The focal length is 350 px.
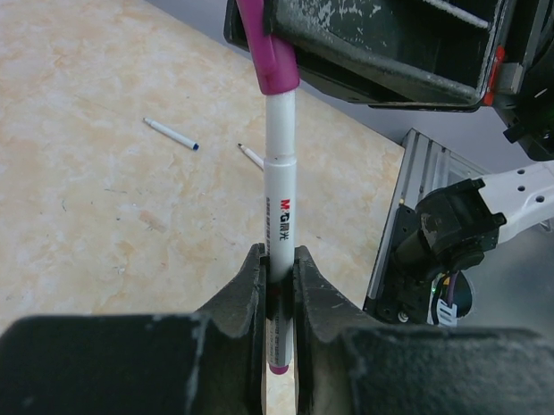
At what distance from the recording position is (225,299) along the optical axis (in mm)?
88

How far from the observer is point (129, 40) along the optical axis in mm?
569

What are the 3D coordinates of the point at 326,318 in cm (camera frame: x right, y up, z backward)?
(1.1, -2.4, -7.4)

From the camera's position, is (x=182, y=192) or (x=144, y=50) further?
(x=144, y=50)

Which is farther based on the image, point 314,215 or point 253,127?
point 253,127

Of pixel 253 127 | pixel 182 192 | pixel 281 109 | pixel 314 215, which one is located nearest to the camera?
pixel 281 109

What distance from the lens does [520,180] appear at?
1.178 ft

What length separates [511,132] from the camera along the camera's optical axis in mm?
233

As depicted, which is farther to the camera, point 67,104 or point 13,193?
point 67,104

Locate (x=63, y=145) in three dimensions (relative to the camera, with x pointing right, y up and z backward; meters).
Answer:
(-0.260, 0.075, -0.425)

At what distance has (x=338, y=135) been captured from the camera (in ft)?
1.98

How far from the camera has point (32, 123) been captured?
1.402 feet

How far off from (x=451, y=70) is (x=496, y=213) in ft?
0.97

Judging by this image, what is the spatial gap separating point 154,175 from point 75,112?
139 millimetres

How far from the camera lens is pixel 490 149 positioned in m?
0.65

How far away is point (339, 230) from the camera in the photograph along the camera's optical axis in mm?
489

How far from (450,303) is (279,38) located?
49.1cm

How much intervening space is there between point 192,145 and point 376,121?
385mm

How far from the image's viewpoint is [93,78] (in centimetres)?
49.9

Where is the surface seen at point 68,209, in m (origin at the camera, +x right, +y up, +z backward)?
(-0.229, -0.002, -0.382)

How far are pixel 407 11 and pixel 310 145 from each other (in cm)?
46.9

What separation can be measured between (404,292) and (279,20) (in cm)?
43.6

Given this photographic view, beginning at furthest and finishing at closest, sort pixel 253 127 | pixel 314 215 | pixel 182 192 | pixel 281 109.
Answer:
pixel 253 127, pixel 314 215, pixel 182 192, pixel 281 109
